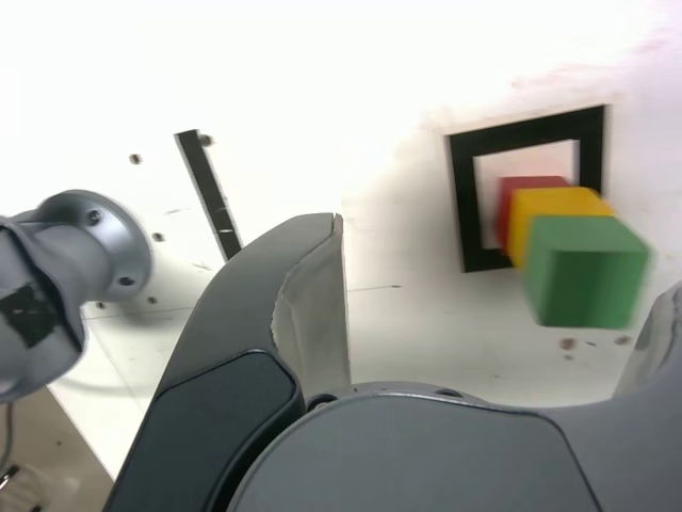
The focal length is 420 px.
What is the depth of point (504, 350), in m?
0.348
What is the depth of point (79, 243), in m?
0.322
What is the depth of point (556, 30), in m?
0.239
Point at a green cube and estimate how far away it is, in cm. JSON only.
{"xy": [586, 267], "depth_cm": 18.0}
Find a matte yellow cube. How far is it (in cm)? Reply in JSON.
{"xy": [579, 202], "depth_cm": 22.1}
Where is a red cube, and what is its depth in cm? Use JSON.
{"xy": [505, 208], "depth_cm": 27.5}
